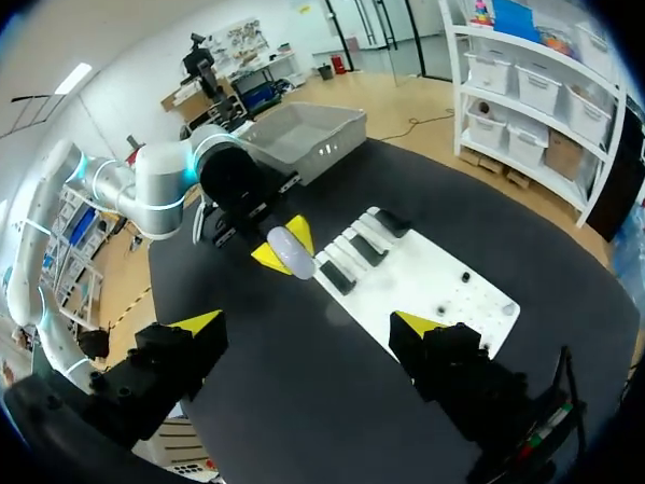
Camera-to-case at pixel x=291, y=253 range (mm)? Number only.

198

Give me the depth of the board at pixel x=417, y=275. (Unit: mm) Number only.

293

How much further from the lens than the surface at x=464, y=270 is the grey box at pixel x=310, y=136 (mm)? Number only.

361

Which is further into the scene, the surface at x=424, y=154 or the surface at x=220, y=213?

surface at x=424, y=154

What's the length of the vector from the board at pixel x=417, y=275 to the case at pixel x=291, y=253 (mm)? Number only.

188

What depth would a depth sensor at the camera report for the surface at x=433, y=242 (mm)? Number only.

318

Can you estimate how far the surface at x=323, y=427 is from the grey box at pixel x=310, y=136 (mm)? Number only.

691

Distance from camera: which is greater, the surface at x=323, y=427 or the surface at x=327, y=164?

surface at x=327, y=164

